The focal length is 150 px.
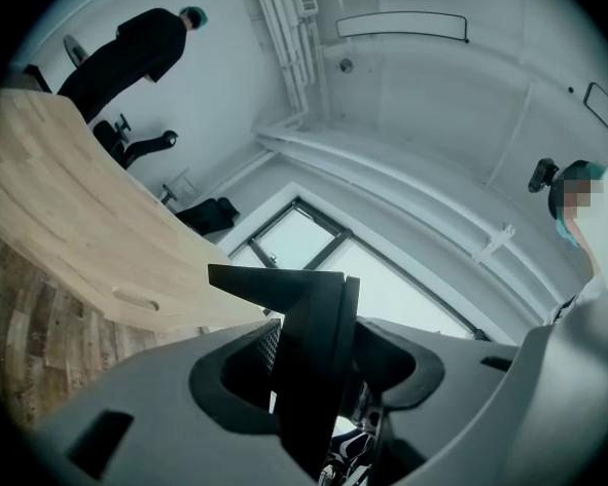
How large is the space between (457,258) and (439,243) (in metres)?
0.202

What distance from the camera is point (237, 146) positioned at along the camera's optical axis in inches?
84.31

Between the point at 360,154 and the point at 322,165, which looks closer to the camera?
the point at 360,154

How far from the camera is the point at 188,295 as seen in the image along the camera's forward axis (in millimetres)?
441

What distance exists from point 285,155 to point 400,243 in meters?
1.912

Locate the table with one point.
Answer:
(72,220)

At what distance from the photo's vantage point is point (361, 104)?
5.692 feet

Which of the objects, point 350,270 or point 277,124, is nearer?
point 350,270

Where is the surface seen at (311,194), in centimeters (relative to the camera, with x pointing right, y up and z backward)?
(8.3, 57.9, -180.8)

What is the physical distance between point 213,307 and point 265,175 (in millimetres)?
2099

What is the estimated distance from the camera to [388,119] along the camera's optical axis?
1.633 meters

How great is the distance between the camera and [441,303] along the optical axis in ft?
3.524

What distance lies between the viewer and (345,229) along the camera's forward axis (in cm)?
169.6

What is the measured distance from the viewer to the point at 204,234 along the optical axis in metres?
1.539

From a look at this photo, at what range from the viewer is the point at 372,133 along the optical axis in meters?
1.936

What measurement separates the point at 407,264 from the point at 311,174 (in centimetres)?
155.1

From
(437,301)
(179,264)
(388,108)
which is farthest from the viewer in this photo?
(388,108)

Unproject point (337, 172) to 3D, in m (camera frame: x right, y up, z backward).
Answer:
(0.334, 0.711, -1.449)
